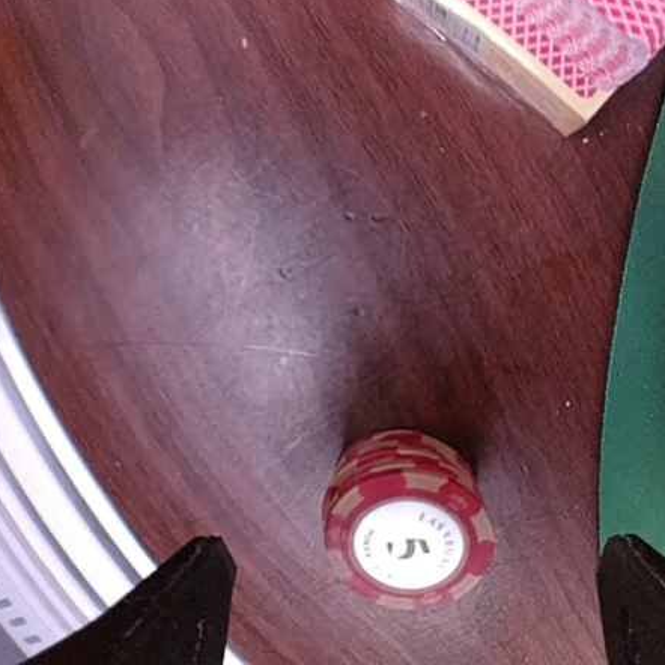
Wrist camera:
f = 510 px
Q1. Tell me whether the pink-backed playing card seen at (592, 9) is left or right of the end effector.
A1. Relative to the gripper, the pink-backed playing card seen at (592, 9) is on the right.

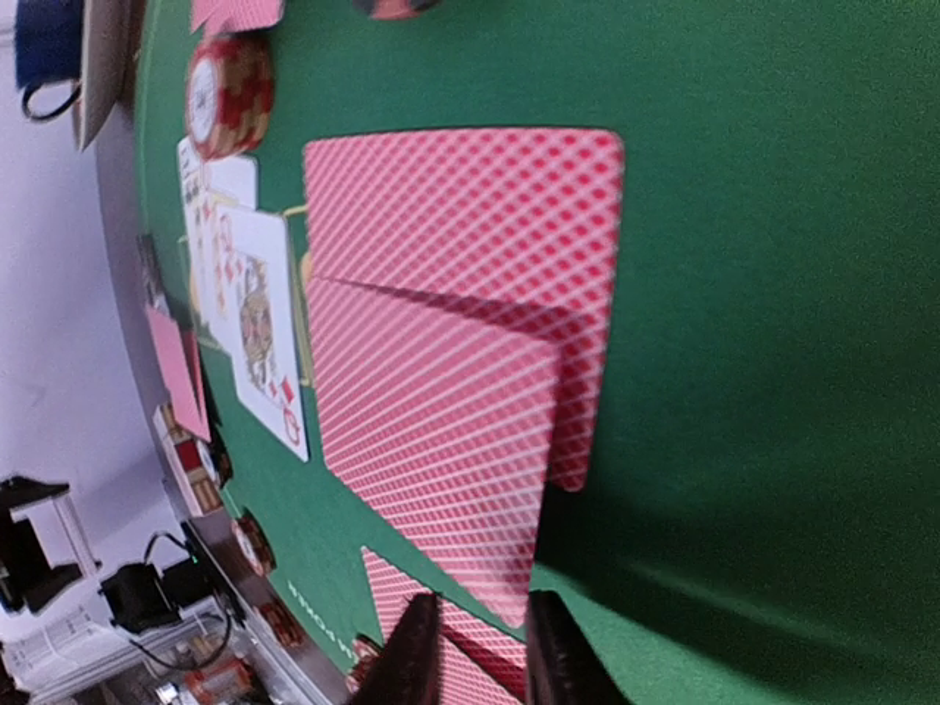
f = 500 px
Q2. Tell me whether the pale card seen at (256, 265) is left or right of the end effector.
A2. Relative to the gripper, the pale card seen at (256, 265) is on the left.

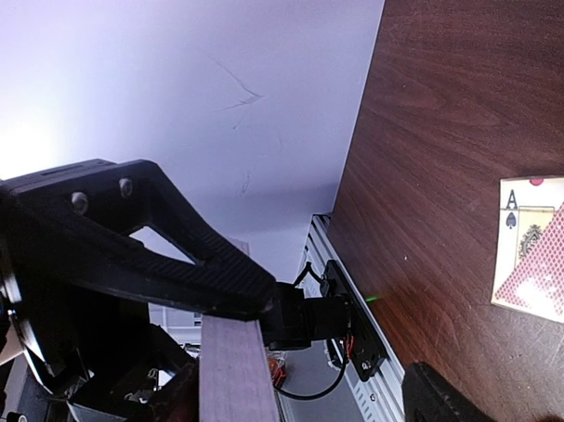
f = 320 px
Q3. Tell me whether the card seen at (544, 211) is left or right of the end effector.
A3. Relative to the gripper, the card seen at (544, 211) is on the right.

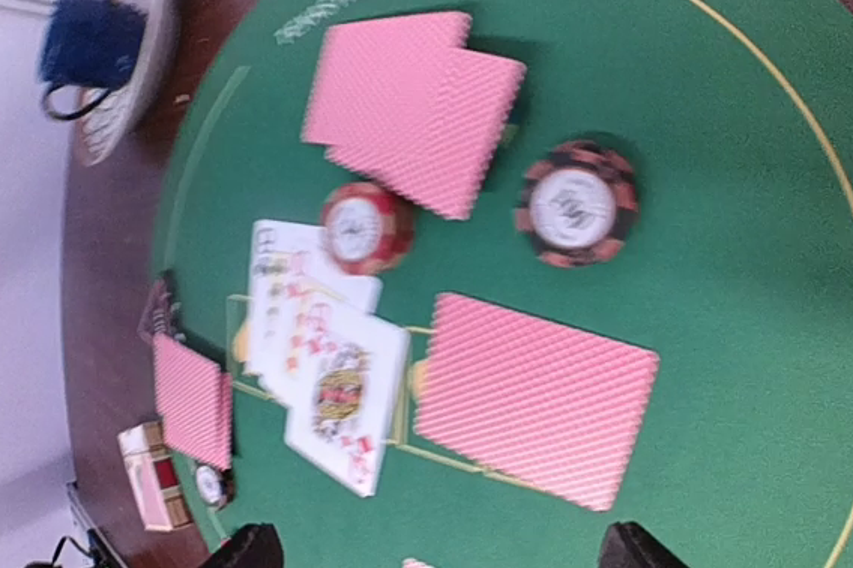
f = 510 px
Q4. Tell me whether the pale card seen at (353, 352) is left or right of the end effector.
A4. Relative to the gripper, the pale card seen at (353, 352) is on the left.

